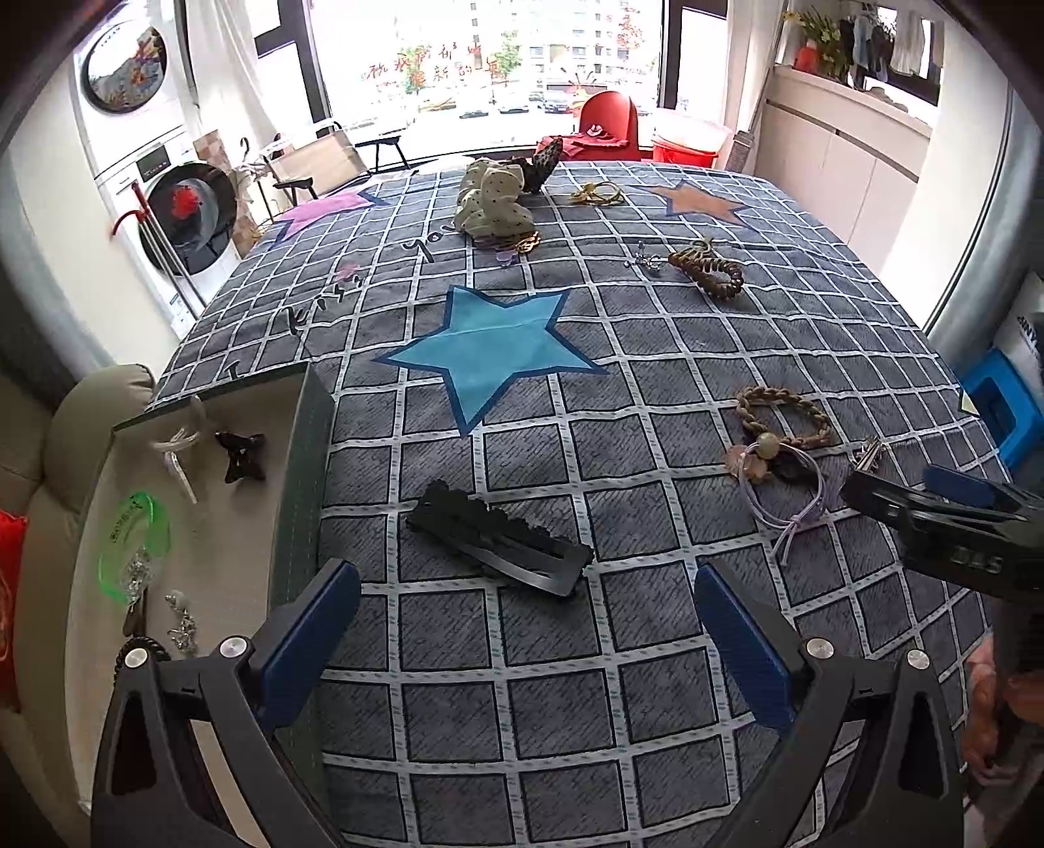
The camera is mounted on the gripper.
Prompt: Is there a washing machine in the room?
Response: Yes, there is one on the left.

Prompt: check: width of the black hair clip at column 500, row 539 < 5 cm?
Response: Yes.

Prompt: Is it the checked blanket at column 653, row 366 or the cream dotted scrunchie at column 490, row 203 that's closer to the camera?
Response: checked blanket

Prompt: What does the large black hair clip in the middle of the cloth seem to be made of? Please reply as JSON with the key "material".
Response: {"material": "plastic"}

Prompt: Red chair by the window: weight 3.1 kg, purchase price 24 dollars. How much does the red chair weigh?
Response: 3.1 kg

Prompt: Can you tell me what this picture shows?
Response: Hair clips, hair ties and other small accessories are spread over a checked cloth with star patterns, with an open box on the left, gripper jaws in the foreground and a bright window behind.

